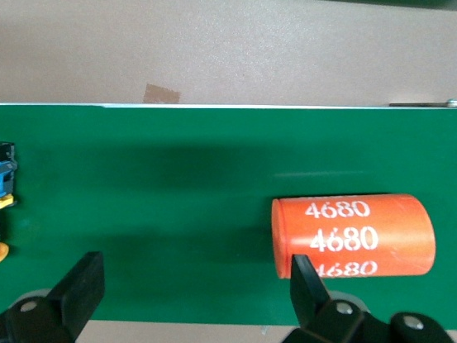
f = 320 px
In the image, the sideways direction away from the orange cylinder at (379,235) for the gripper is left.
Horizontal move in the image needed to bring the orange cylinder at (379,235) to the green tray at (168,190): left.
